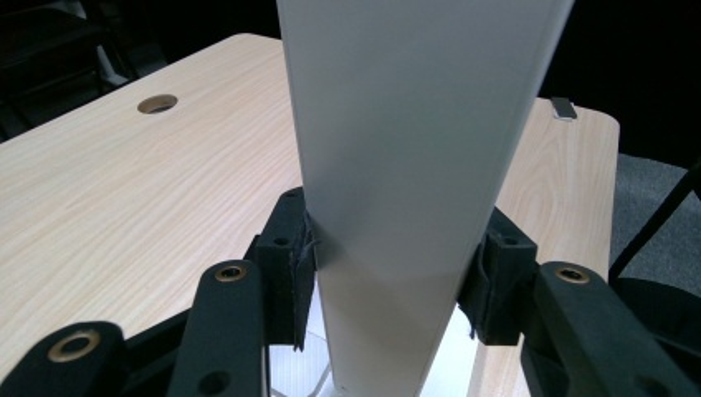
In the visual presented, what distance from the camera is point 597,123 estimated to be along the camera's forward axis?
40.8cm

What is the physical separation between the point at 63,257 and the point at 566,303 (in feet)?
1.153

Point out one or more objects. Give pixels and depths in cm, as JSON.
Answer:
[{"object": "upright post", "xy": [405, 207], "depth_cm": 7.4}]

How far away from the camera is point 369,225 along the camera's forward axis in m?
0.081

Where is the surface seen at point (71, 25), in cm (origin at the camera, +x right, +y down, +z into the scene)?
(-100.1, -62.3, 128.0)

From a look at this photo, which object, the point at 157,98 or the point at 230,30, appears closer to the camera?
the point at 157,98

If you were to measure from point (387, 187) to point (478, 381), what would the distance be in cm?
19.5

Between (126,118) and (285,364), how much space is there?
382 mm

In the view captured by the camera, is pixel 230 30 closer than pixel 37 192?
No

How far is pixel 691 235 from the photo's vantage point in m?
1.115

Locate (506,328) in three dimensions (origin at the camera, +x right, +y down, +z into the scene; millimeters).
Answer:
(36, 30, 83)

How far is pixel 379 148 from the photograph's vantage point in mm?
66

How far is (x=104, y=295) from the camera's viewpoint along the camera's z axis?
0.856 ft

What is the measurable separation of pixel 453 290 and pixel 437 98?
49mm

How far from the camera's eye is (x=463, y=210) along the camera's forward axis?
0.226 ft

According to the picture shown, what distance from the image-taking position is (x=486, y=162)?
6.1 cm

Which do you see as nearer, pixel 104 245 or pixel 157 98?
pixel 104 245

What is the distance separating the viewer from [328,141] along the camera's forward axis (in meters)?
0.070
